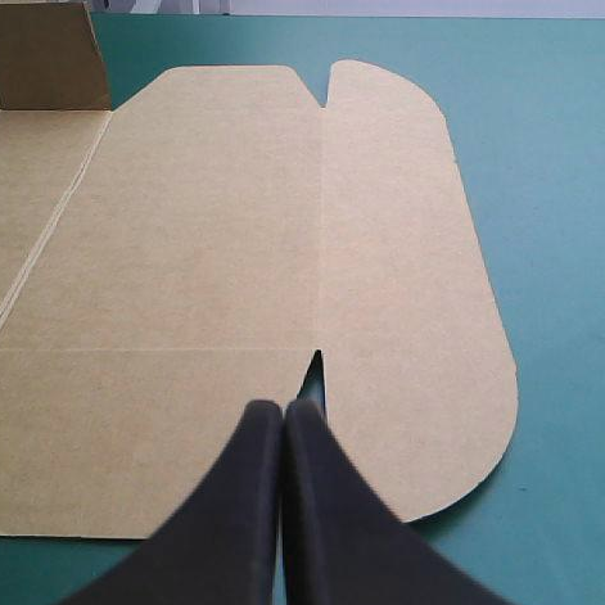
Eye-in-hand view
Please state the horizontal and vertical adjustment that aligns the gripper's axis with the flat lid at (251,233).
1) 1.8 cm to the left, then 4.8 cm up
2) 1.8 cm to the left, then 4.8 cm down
2
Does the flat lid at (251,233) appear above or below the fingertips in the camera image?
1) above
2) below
1
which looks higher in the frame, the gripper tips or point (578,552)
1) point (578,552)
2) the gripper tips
2
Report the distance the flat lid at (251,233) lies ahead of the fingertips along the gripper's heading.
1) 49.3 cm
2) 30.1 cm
2
